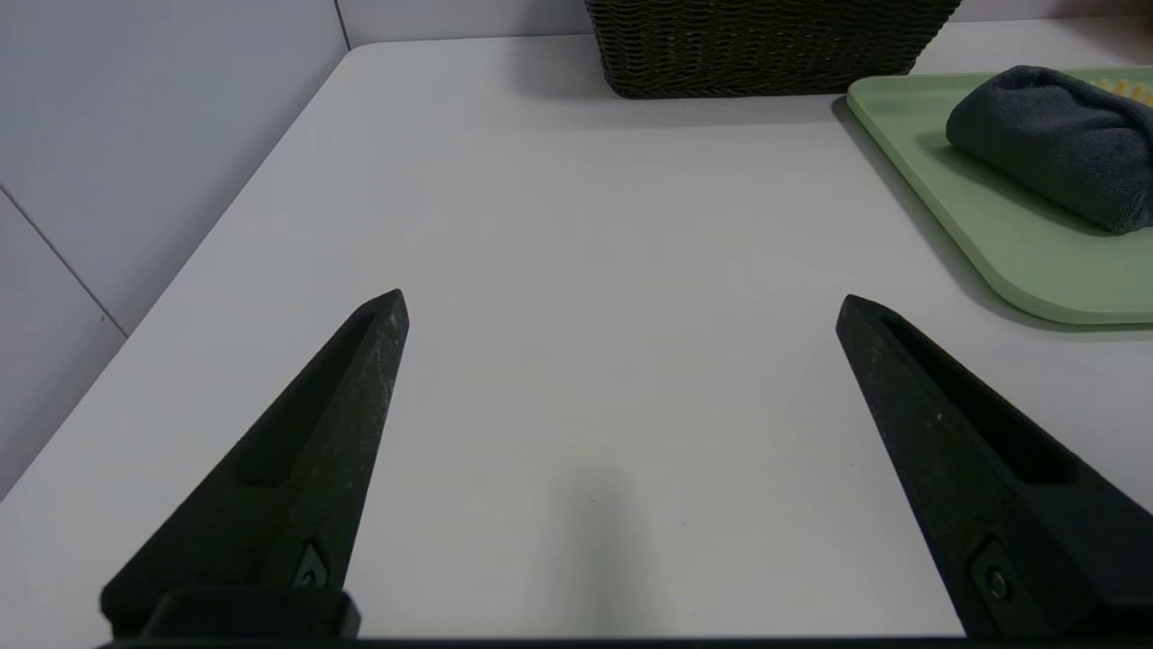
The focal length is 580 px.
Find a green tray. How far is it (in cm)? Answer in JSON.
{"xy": [1070, 271], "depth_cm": 29.0}
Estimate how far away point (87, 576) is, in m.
0.200
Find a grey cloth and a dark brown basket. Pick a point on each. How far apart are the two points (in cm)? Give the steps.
Grey cloth: pixel (1063, 133), depth ≈ 31.2 cm
Dark brown basket: pixel (686, 48), depth ≈ 42.6 cm
Gap across the image ≈ 20.9 cm
Depth gap = 42.6 - 31.2 = 11.4 cm
Straight-line distance = √(gap across the image² + depth gap²) = √(20.9² + 11.4²) = 23.8 cm
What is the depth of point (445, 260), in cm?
32.2
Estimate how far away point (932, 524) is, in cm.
9.1
